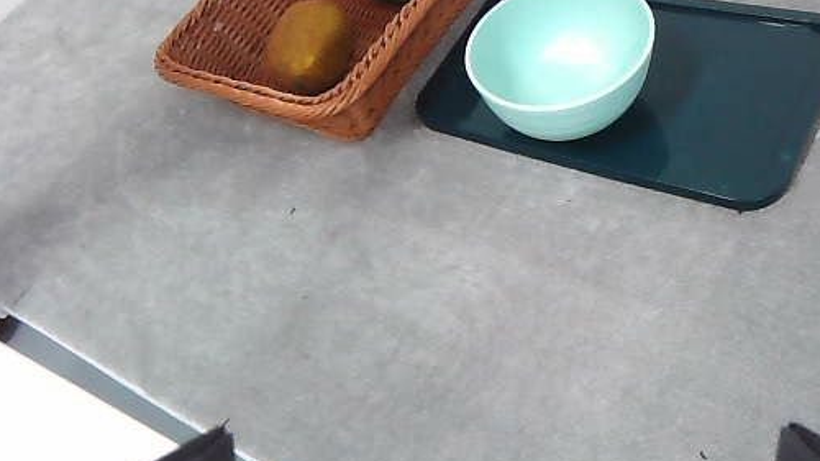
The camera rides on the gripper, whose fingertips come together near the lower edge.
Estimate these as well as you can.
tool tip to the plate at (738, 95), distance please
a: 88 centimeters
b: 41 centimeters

b

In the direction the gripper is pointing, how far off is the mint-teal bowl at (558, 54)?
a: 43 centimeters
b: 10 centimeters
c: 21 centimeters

a

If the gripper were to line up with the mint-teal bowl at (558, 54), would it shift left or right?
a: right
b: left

a

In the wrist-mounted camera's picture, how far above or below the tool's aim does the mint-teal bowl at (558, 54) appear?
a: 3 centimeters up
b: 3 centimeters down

a

